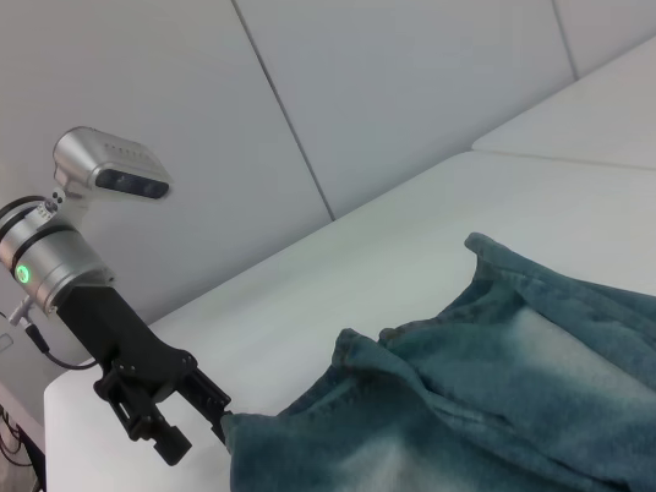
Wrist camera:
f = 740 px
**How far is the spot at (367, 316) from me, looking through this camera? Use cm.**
The depth is 65.3 cm.

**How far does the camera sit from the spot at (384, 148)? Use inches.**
Close to 37.6 in.

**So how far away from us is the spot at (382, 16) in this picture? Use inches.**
I'd estimate 35.6 in.

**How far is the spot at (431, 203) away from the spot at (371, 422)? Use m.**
Straight line: 0.398 m.

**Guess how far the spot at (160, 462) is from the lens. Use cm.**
Around 58.0 cm.

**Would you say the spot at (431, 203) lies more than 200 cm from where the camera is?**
no

